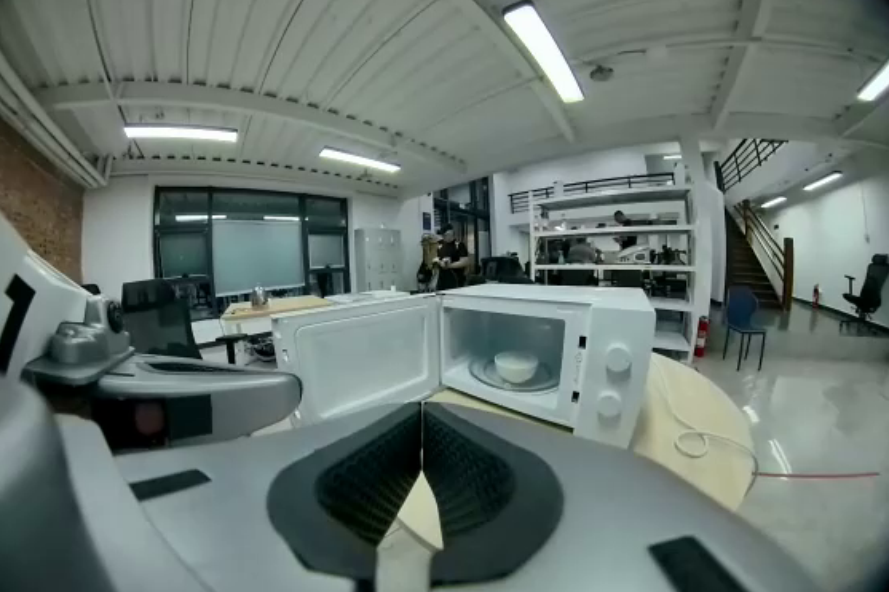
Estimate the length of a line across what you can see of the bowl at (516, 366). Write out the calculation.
Actual span: about 9.2 cm
Opposite edges: (495, 367), (537, 367)
Span in the image = 537 - 495 = 42 px
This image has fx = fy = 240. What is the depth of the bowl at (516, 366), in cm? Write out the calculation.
Depth = focal length * actual span / span in the image = 240 * 9.2 / 42 = 52.6 cm
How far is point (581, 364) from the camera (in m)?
0.36
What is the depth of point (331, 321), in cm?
41.6
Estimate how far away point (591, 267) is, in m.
2.56
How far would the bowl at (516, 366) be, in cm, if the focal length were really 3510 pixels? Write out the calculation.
Depth = focal length * actual span / span in the image = 3510 * 9.2 / 42 = 768.9 cm
